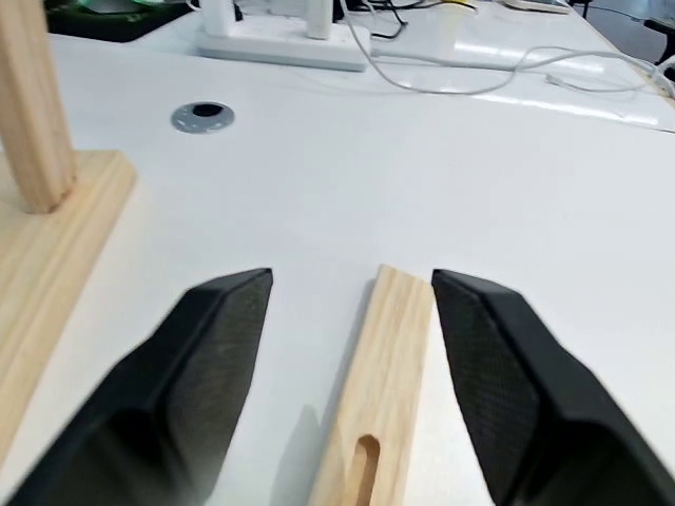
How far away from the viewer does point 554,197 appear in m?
0.279

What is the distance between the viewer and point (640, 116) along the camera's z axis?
0.397 meters

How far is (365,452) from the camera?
0.138 m

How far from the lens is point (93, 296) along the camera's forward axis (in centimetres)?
18.6

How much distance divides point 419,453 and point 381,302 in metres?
0.078

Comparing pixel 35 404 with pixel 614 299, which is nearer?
pixel 35 404

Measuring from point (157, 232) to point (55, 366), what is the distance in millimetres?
97

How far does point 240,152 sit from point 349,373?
0.224 metres

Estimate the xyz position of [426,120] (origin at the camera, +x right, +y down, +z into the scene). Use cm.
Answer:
(8.9, -15.9, 34.7)

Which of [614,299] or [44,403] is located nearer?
[44,403]

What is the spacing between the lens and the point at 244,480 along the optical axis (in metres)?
0.139

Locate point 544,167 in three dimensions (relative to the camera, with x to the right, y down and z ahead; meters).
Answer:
(0.192, -0.096, 0.307)

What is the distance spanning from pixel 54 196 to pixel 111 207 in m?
0.031

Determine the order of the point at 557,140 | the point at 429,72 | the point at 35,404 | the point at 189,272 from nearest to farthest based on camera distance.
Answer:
the point at 35,404, the point at 189,272, the point at 557,140, the point at 429,72

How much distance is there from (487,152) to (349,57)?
22.4cm

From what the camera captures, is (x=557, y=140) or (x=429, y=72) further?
(x=429, y=72)

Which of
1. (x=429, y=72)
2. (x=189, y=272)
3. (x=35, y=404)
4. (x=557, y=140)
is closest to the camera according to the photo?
(x=35, y=404)

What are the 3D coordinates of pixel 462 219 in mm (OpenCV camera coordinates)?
(94, -38, 255)

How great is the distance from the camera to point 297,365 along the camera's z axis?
0.172 meters

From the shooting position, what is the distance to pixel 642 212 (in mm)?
275

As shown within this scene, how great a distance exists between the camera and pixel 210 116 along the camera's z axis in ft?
1.033

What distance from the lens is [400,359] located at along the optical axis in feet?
0.543

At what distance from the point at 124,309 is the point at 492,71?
0.525 m
